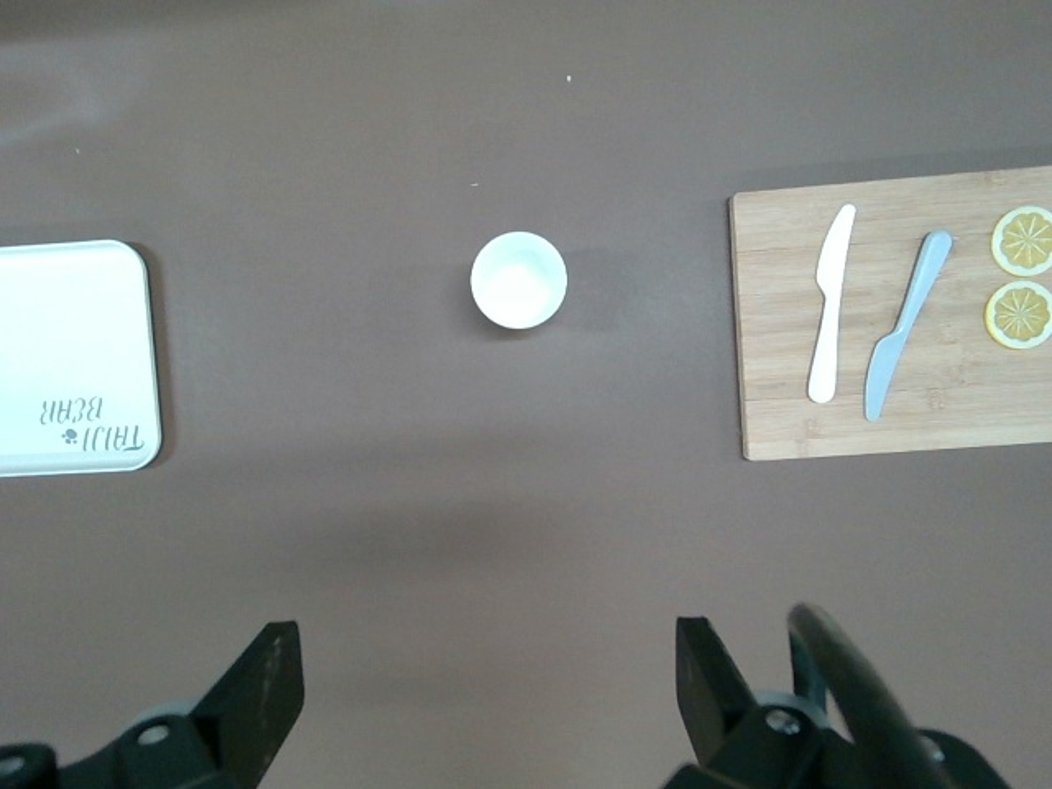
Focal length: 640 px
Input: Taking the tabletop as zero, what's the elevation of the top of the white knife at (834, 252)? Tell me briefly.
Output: It reaches 1.6 centimeters.
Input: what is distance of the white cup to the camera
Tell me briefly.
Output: 52.7 centimeters from the camera.
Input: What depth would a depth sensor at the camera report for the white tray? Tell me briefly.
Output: 61.3 centimeters or so.
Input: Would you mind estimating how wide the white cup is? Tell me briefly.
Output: roughly 7.7 centimeters
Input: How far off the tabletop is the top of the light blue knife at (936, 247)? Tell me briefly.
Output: It reaches 2.0 centimeters.
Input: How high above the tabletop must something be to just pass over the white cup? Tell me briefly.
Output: It reaches 7.2 centimeters.
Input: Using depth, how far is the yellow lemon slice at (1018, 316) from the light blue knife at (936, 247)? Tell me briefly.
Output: approx 9.4 centimeters
